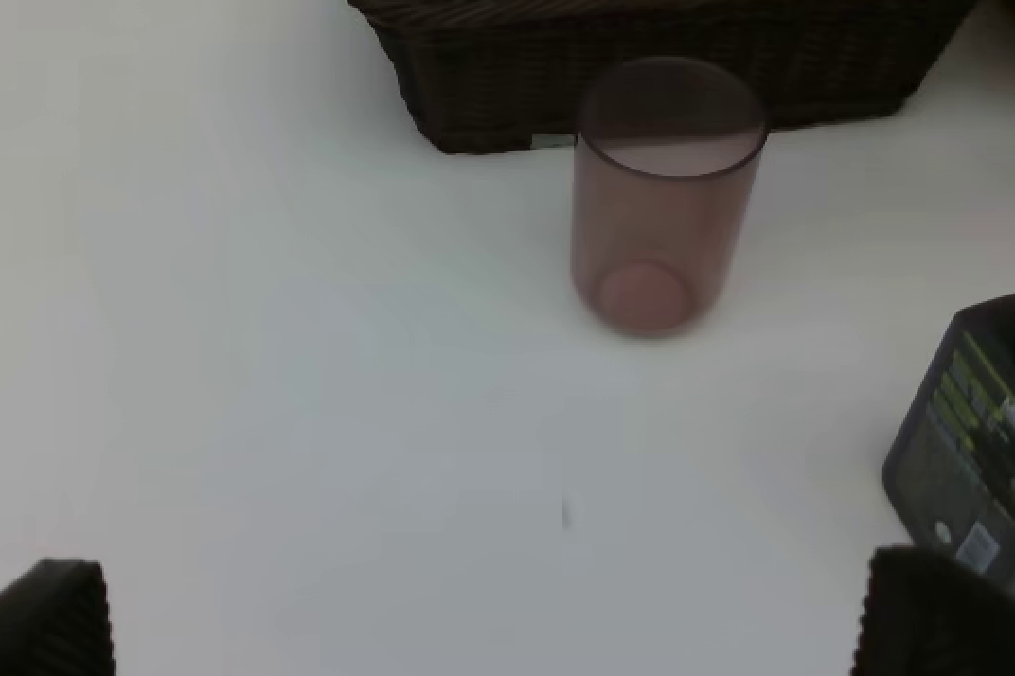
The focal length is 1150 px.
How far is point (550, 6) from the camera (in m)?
0.466
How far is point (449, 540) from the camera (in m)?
0.422
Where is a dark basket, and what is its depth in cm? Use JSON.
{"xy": [498, 76], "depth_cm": 51.0}
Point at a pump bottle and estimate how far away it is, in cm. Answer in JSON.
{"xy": [979, 455], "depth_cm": 36.3}
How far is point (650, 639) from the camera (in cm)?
39.6
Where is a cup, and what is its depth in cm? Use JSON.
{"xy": [665, 201], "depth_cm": 40.9}
